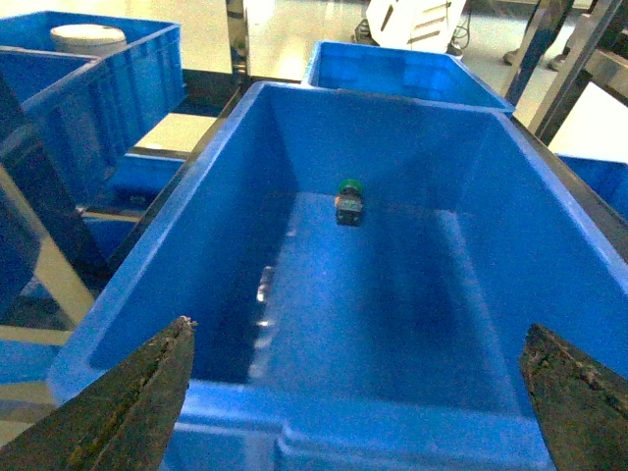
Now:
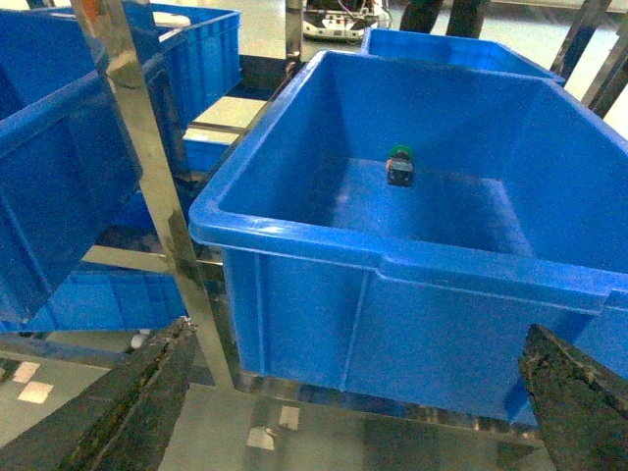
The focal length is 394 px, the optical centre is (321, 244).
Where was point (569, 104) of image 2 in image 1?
[515, 143]
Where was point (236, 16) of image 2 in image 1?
[177, 28]
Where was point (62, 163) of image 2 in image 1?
out of view
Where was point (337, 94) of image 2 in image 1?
[278, 128]
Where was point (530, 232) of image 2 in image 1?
[482, 277]
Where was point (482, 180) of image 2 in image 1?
[435, 212]
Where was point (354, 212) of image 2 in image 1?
[299, 261]
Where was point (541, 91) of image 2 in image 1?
[489, 126]
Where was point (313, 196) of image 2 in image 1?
[255, 243]
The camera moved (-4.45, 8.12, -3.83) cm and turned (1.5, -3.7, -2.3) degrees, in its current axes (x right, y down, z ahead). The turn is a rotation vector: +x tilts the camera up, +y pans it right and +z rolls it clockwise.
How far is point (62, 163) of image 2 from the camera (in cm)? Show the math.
In image 1: out of view, so can't triangulate
Estimated depth ≈ 37.7 cm
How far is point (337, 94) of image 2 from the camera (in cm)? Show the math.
In image 1: (278, 128)
Lens distortion: small
Without the rotation = (278, 128) rotated by (-1.5, 3.7, 2.3) degrees = (308, 139)
Shift in y = 139 - 94 = 45 px
Pixels from centre = 139 - 244 = -105 px
Depth = (focal length × move down - pixels from centre × move ahead) / shift = (394 × 8.12 - (-105) × (-3.83)) / 45 = (3199.28 - 402.15) / 45 = 2797.13 / 45 = 62.2 cm
